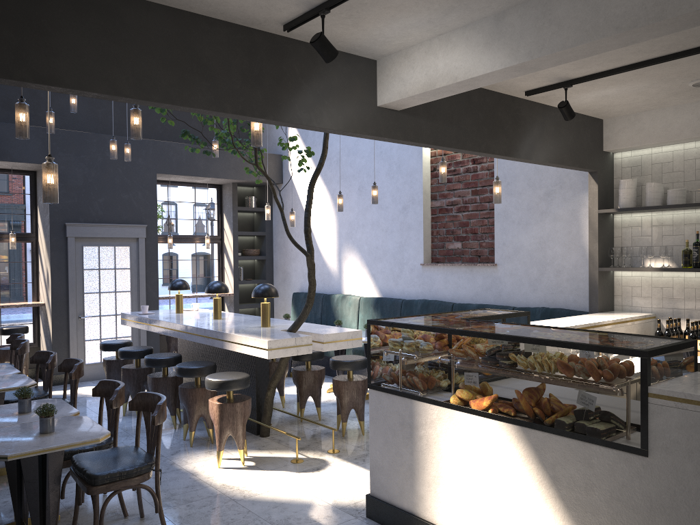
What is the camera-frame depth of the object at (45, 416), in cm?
338.1
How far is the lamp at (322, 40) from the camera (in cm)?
310.9
